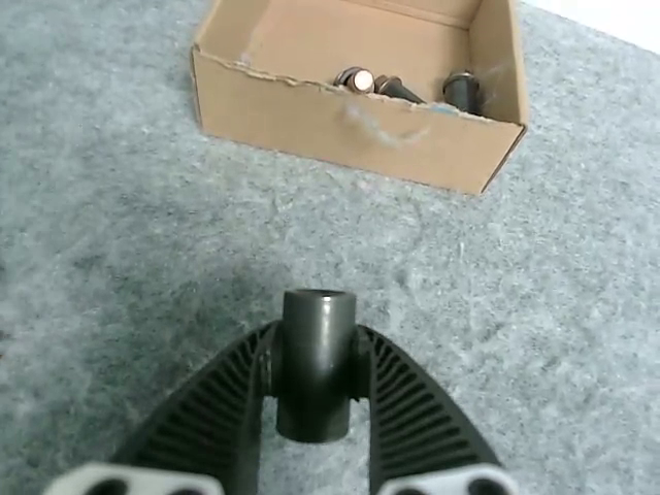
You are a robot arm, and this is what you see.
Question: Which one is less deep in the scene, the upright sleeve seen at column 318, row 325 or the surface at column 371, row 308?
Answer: the upright sleeve seen at column 318, row 325

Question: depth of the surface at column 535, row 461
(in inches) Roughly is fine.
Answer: approx. 7 inches

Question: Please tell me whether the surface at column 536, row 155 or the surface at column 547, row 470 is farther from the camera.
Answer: the surface at column 536, row 155

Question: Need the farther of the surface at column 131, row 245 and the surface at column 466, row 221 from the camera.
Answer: the surface at column 466, row 221

